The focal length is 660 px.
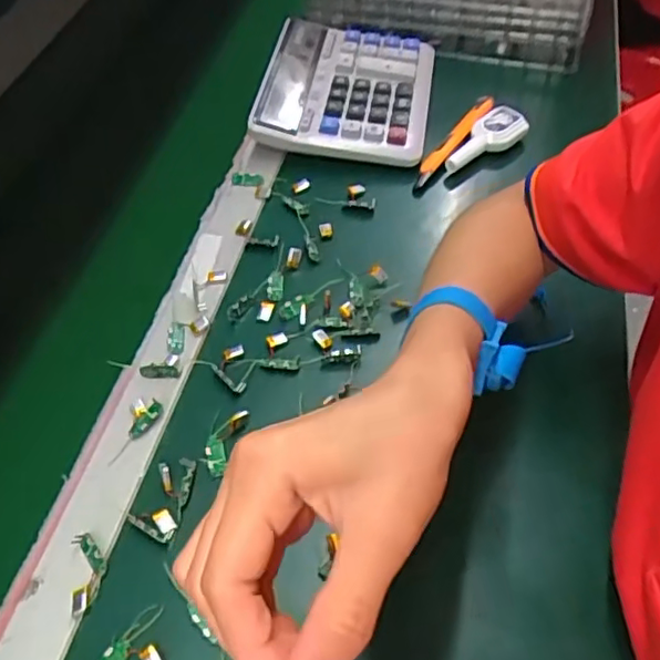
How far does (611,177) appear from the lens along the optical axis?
0.337 metres

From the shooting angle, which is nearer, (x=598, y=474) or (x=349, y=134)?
(x=598, y=474)

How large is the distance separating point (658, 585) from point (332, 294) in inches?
11.17

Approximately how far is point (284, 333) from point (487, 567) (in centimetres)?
20.9

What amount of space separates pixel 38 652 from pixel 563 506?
31.1cm

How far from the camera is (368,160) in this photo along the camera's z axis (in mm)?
586

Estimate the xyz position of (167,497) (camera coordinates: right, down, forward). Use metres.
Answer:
(-0.101, 0.104, 0.408)

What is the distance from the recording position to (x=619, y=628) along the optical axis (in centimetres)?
34.6

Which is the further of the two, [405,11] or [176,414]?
[405,11]

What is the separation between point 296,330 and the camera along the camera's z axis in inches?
19.19

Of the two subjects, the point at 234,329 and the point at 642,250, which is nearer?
the point at 642,250

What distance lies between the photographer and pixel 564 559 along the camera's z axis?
37.1 centimetres

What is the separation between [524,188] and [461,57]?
14.02 inches

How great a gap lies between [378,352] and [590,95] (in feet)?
1.323

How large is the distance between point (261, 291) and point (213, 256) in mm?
65

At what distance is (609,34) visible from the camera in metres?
0.665

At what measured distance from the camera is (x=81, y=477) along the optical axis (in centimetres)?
42.5

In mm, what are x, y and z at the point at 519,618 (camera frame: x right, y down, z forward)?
(103, 156, 356)

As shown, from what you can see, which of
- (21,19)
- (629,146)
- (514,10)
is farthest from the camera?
(21,19)

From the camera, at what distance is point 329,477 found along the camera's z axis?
21.7cm

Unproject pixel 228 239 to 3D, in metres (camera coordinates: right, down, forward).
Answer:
(-0.084, -0.075, 0.546)

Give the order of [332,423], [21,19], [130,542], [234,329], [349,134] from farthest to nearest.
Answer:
[21,19], [349,134], [234,329], [130,542], [332,423]

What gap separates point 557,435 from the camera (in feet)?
1.420
